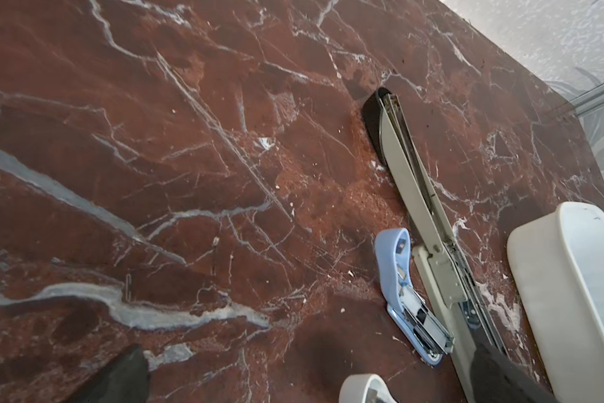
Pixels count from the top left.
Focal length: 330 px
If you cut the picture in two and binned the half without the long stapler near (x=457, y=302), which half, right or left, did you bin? left
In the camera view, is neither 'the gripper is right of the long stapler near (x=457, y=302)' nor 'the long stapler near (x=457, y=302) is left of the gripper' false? no
